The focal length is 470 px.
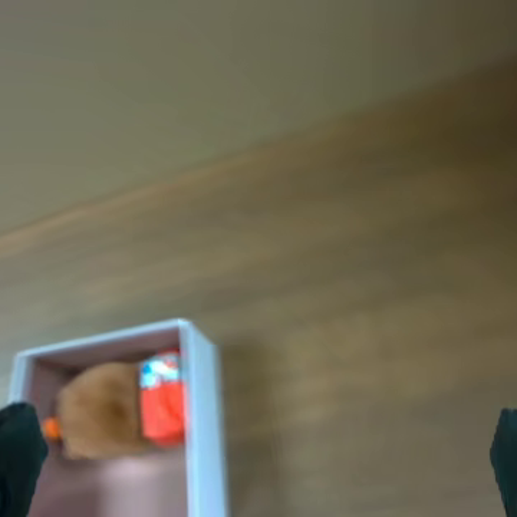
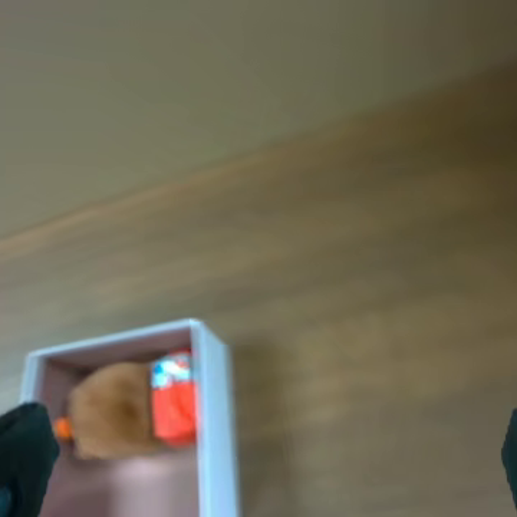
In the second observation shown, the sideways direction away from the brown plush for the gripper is right.
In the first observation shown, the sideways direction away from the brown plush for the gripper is right.
